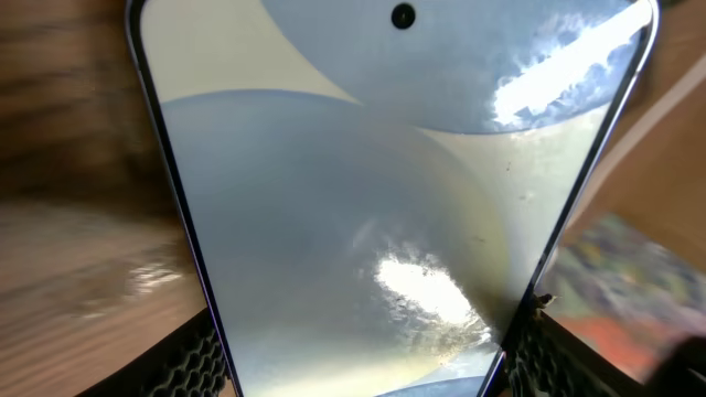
[INFO] viewer distance to the spot at pixel 122,47: 0.07 metres
[INFO] range the spot at pixel 534,226 to the spot at pixel 273,379: 0.08 metres
[INFO] the spot at pixel 72,116 z-depth: 0.07 metres
